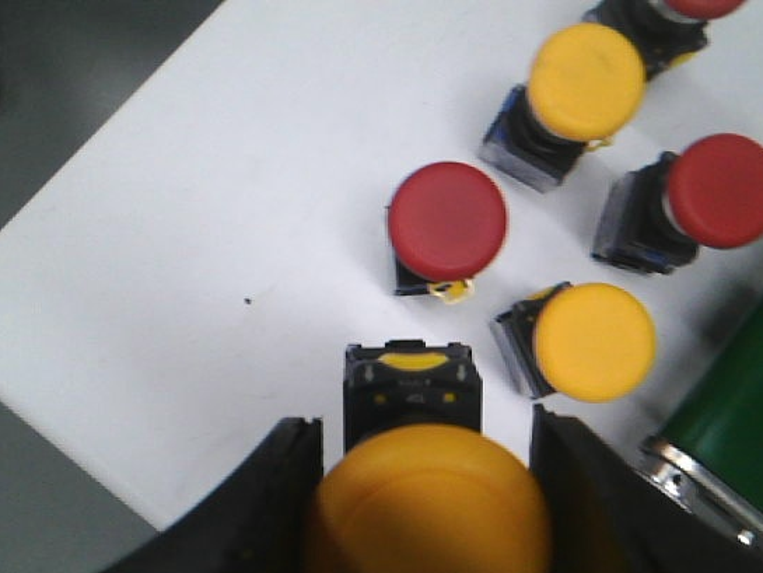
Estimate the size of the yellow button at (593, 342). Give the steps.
Actual size ≈ 3.8 cm
Endpoints: (534, 342), (654, 342)
Size in pixels = 654 - 534 = 120 px
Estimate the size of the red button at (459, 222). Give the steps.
Actual size ≈ 3.7 cm
Endpoints: (388, 222), (506, 222)
Size in pixels = 506 - 388 = 118 px
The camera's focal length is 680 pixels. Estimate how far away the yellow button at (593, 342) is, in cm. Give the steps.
Distance from the camera = focal length × actual size / size in pixels = 680 × 3.8 / 120 = 21.5 cm
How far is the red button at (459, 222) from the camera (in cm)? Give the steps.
Distance from the camera = focal length × actual size / size in pixels = 680 × 3.7 / 118 = 21.3 cm
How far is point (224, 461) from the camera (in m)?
0.272
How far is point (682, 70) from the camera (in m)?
0.304
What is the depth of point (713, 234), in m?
0.221
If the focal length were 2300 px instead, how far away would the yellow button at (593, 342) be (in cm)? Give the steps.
Distance from the camera = focal length × actual size / size in pixels = 2300 × 3.8 / 120 = 72.8 cm
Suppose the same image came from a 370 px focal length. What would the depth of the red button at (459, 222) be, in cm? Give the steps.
Distance from the camera = focal length × actual size / size in pixels = 370 × 3.7 / 118 = 11.6 cm
